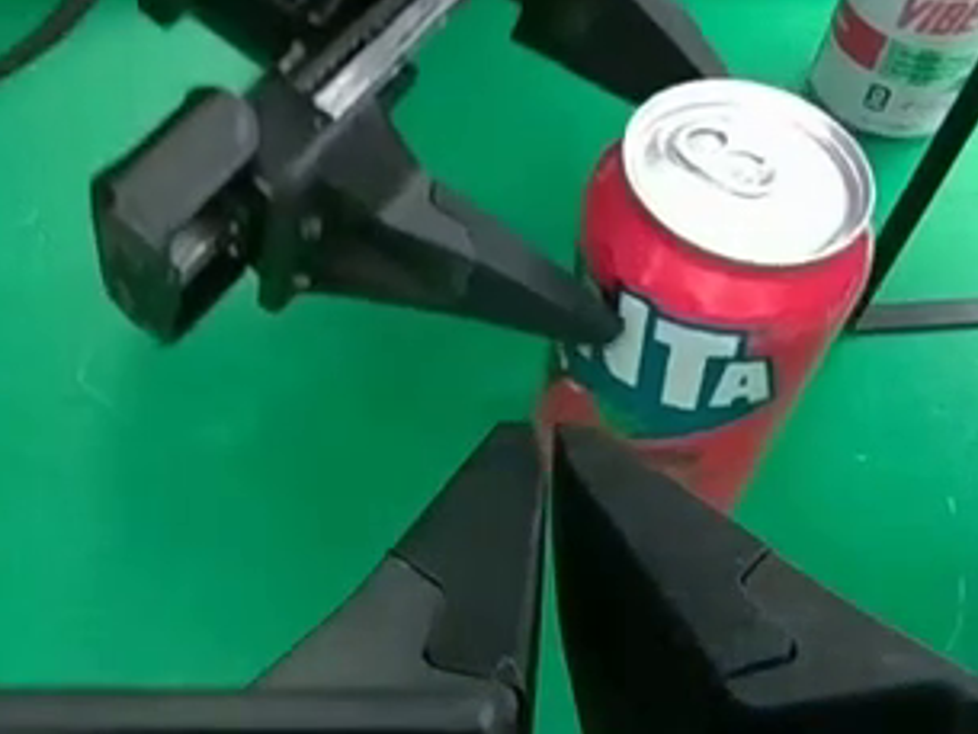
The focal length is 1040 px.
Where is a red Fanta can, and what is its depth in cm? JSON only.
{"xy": [723, 251], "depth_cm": 20.7}
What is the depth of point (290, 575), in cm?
28.7
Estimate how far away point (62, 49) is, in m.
0.415
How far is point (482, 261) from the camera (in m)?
0.215
